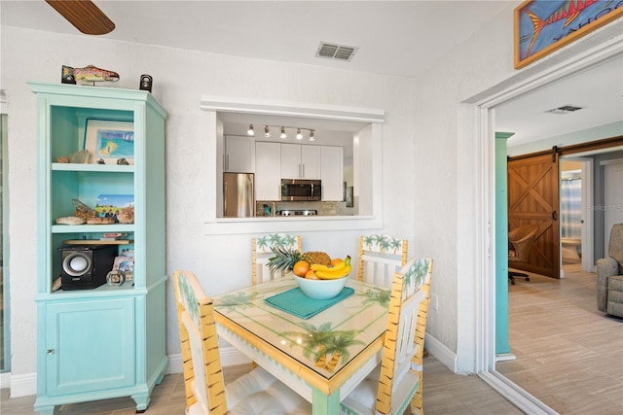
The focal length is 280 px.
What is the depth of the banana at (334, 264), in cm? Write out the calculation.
Edge pixels: (311, 270), (350, 259)
Real size: about 21.3 cm
Apparent size = sqrt((350 - 311)^2 + (270 - 259)^2) = 41 px
Depth = focal length * real size / apparent size = 280 * 21.3 / 41 = 145.5 cm
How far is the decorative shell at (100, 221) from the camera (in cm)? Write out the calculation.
Edge pixels: (86, 221), (115, 221)
Real size: about 18.4 cm
Apparent size = 115 - 86 = 29 px
Depth = focal length * real size / apparent size = 280 * 18.4 / 29 = 177.7 cm
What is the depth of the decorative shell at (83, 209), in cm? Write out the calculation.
Edge pixels: (71, 200), (95, 215)
Real size: about 18.4 cm
Apparent size = sqrt((95 - 71)^2 + (215 - 200)^2) = 28 px
Depth = focal length * real size / apparent size = 280 * 18.4 / 28 = 184.0 cm
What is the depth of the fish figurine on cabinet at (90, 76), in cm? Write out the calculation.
Edge pixels: (61, 73), (119, 76)
Real size: about 36.3 cm
Apparent size = sqrt((119 - 61)^2 + (76 - 73)^2) = 58 px
Depth = focal length * real size / apparent size = 280 * 36.3 / 58 = 175.2 cm
